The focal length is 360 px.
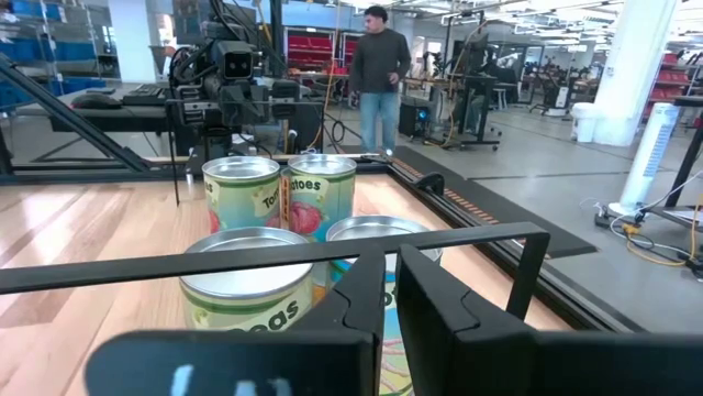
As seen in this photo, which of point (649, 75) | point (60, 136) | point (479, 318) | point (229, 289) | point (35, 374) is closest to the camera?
point (479, 318)

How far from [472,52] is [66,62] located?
5.34 meters

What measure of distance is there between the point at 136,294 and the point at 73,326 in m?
0.06

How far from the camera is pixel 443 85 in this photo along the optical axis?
16.645ft

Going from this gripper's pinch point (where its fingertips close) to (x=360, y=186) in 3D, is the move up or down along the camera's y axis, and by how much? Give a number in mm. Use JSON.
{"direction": "up", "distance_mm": 48}

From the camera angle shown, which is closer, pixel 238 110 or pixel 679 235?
pixel 238 110

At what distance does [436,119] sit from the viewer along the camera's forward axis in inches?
210.41

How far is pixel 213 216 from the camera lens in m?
0.32

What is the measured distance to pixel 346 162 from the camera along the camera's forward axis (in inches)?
14.25

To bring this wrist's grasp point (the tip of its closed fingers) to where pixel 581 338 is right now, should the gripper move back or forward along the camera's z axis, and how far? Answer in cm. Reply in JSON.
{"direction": "back", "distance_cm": 7.2}

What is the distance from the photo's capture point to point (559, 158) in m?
4.59

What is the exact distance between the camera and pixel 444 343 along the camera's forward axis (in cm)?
6.5

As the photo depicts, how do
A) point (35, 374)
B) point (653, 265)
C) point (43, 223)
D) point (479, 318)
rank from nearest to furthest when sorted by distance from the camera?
point (479, 318)
point (35, 374)
point (43, 223)
point (653, 265)

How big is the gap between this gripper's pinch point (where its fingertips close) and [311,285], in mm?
129

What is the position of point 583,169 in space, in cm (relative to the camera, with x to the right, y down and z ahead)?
(269.8, -36.5, 418.9)

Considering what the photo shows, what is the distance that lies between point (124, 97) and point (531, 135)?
17.660ft

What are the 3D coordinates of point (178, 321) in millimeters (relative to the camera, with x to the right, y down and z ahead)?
(-166, 114, 334)

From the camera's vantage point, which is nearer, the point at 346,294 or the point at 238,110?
the point at 346,294

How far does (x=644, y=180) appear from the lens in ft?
9.62

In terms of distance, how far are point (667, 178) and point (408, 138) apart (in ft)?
10.34

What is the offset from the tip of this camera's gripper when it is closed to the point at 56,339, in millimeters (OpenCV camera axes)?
(-269, 101, 198)

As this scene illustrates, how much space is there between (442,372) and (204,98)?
56.5cm

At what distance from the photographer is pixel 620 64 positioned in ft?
14.05

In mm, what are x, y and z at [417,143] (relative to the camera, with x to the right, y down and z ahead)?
(926, -844, 5278)

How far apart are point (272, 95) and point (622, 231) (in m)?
3.22

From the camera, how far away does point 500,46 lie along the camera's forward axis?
492.0 cm

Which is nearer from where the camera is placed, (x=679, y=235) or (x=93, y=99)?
(x=93, y=99)
